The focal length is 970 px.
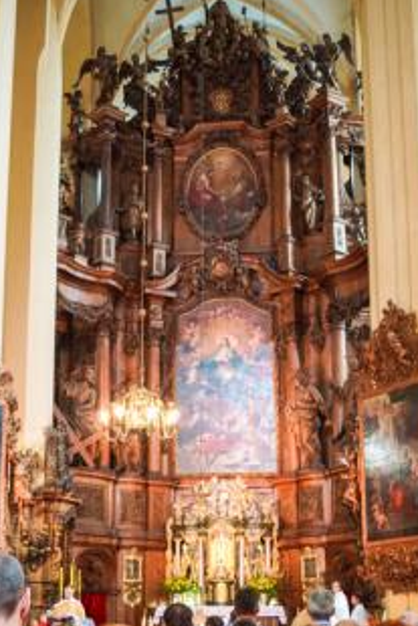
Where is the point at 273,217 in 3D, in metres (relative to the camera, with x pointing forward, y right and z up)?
(22.93, 1.50, 2.21)

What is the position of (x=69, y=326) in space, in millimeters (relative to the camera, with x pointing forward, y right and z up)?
(21728, -3126, -304)

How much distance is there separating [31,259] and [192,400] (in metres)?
5.81

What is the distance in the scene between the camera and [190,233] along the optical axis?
23.2 meters

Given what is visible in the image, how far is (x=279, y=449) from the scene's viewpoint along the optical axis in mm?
20989

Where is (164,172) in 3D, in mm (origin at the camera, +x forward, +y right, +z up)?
(23556, -1063, 3312)

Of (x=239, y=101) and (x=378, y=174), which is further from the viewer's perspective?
(x=239, y=101)

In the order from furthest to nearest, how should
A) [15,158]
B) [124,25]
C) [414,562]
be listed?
[124,25], [15,158], [414,562]

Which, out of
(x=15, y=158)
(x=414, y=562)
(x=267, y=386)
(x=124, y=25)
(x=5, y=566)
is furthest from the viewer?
(x=124, y=25)

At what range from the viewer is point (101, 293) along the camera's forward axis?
861 inches

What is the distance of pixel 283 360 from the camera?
2157 cm

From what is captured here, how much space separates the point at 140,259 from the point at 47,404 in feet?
20.5

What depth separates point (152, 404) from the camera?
1747 cm

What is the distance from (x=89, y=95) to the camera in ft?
83.6

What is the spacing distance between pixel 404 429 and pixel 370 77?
5.74 metres

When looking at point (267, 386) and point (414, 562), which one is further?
point (267, 386)

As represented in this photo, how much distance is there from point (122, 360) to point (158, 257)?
8.61 ft

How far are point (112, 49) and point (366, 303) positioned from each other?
9794 mm

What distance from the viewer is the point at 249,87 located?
80.1ft

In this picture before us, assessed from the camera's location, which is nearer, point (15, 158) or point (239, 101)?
point (15, 158)

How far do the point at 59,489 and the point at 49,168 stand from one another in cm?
605

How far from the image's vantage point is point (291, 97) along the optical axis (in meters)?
23.9

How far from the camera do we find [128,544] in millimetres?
19761
